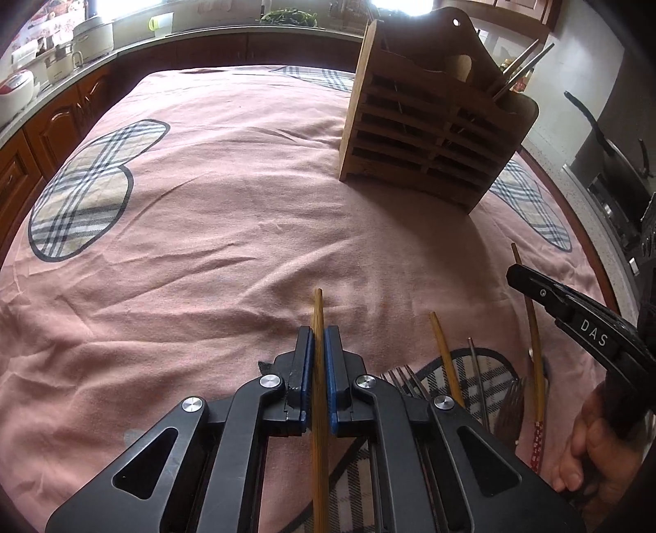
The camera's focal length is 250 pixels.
Question: Estimate the camera's range to the surface at (x=133, y=142). No need to be exact.
Answer: The camera is 8 inches from the surface at (x=133, y=142).

Question: Find the real distance, not the image one, between the surface at (x=418, y=371) and the surface at (x=420, y=142). No need to be exact.
Answer: It's about 6 inches.

Question: Which is farther away in this picture, the surface at (x=215, y=290) or the surface at (x=252, y=136)?
Answer: Probably the surface at (x=252, y=136).

